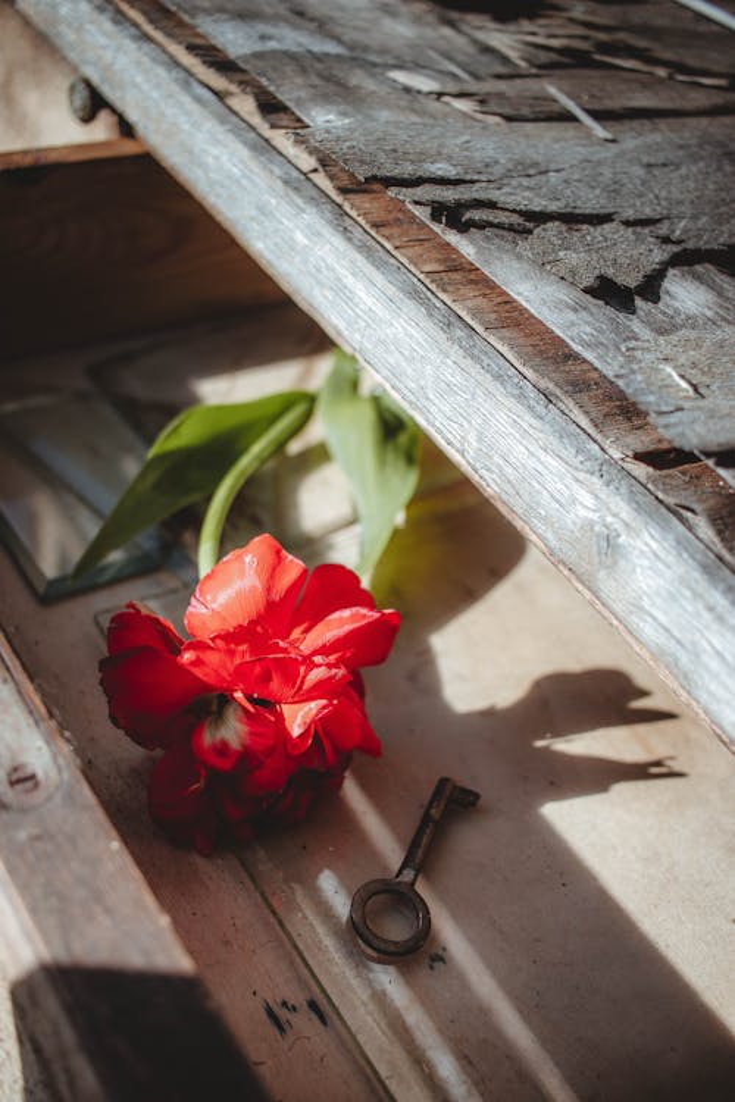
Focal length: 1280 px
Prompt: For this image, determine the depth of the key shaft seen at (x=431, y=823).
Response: Close to 37.6 centimetres.

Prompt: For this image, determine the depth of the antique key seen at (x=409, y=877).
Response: Close to 36.5 centimetres.

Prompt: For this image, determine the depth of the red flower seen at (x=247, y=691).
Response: Close to 33.0 centimetres.

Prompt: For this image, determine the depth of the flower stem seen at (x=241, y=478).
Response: Close to 46.2 centimetres.

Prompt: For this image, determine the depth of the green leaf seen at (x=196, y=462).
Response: Close to 46.5 centimetres.

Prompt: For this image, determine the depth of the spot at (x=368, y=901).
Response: Close to 35.7 centimetres.

